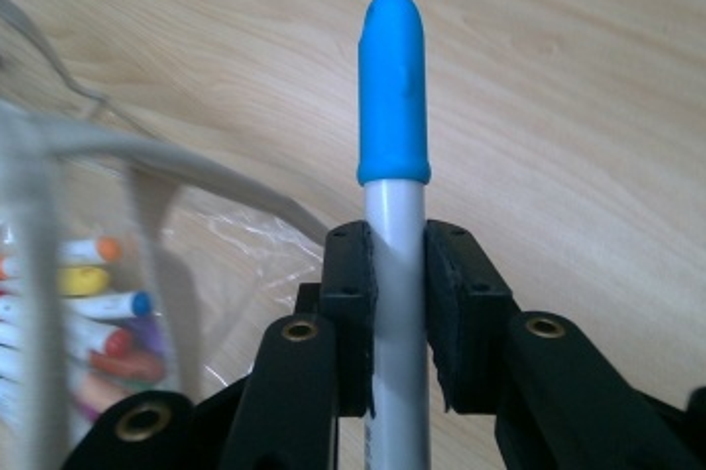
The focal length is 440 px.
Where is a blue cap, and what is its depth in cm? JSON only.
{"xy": [391, 98], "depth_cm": 10.8}
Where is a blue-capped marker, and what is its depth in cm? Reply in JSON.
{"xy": [391, 167], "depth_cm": 10.4}
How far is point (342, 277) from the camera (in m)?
0.08
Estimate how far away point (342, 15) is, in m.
0.33
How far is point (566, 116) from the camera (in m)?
0.28
